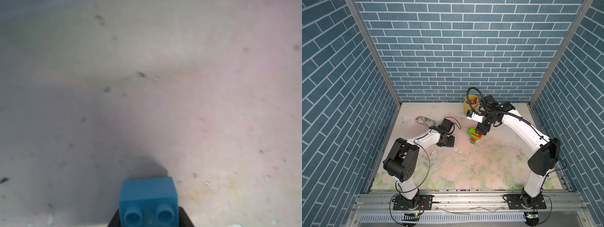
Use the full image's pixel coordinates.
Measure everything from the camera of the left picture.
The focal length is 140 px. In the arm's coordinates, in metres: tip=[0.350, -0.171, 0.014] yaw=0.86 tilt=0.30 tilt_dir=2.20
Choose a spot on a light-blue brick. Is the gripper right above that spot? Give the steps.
Light-blue brick: at (149, 201)
Where the gripper would land: (150, 208)
Offset right in the picture ≈ -0.002 m
Offset up in the picture ≈ 0.019 m
Picture right, in the arm's axes = (cos(yaw), sin(yaw)) = (cos(0.86), sin(0.86)) = (0.652, 0.758)
Picture up, in the arm's axes = (-sin(yaw), cos(yaw)) = (-0.758, 0.652)
Move = offset right × picture right + offset up × picture up = -0.002 × (0.652, 0.758) + 0.019 × (-0.758, 0.652) = (-0.016, 0.011) m
Target = tip + move = (0.350, -0.171) + (-0.016, 0.011) = (0.334, -0.160) m
Length of the move = √((-0.016)² + 0.011²) = 0.019 m
Lined up (within 0.02 m)? 0.019 < 0.02, so yes
